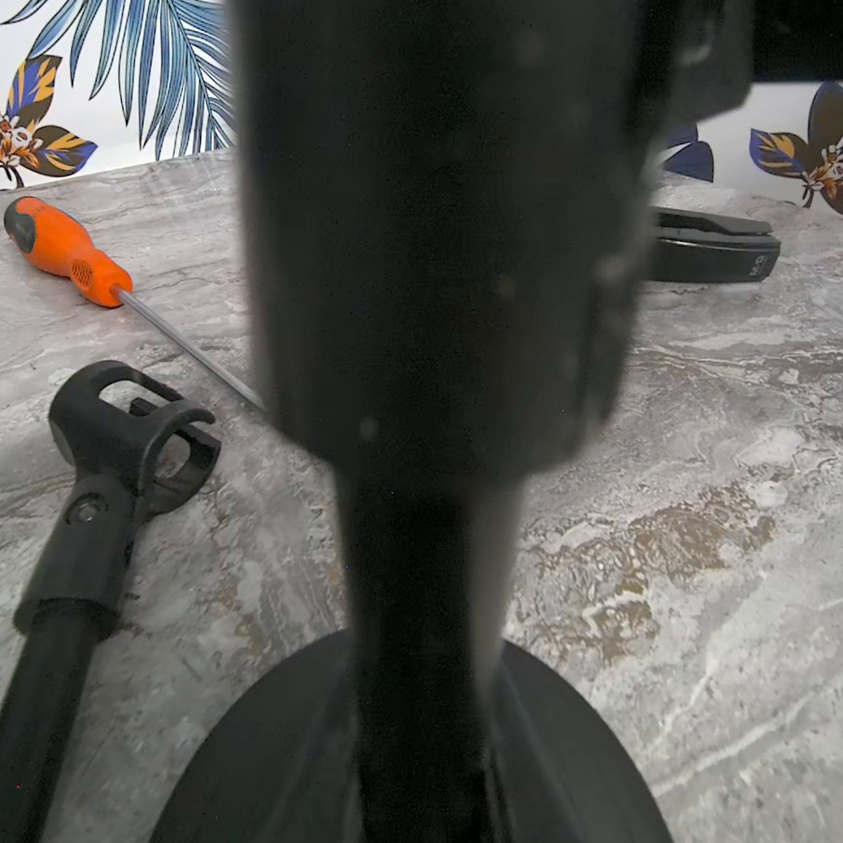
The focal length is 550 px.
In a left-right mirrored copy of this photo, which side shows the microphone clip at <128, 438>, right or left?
Right.
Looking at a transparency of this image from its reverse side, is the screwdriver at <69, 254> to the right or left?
Right.
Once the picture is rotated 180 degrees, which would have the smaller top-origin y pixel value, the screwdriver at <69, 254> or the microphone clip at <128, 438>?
The microphone clip.
